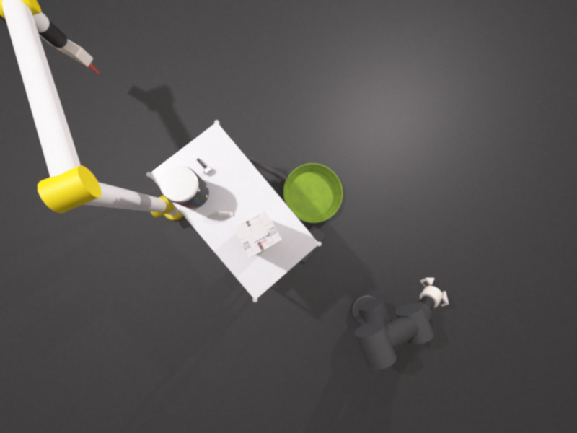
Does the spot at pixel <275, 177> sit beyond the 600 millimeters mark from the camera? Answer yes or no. Yes.
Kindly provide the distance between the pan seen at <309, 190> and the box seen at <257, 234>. Approximately 687 millimeters.
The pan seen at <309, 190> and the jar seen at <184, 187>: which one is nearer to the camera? The jar.
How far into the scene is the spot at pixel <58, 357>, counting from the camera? Approximately 1098 millimeters.
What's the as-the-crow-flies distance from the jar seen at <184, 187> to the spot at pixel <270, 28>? Approximately 989 millimeters.
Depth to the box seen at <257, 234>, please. Approximately 574 millimeters.
